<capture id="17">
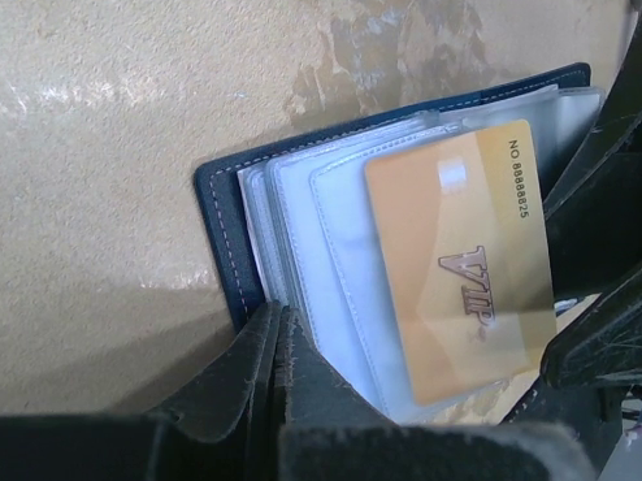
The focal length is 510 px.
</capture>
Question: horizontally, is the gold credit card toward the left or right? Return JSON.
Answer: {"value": "right"}

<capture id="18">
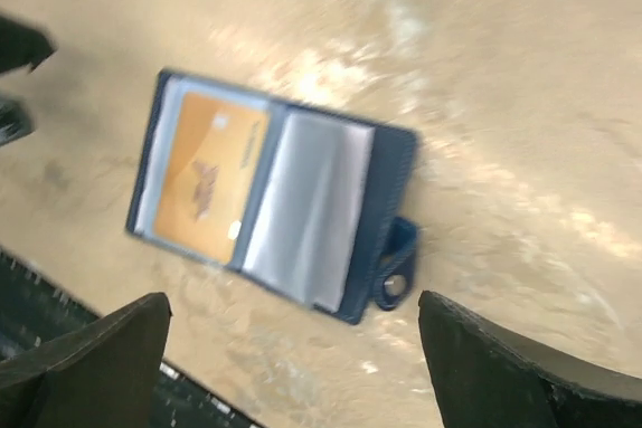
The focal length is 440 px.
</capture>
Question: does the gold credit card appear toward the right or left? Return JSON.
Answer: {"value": "left"}

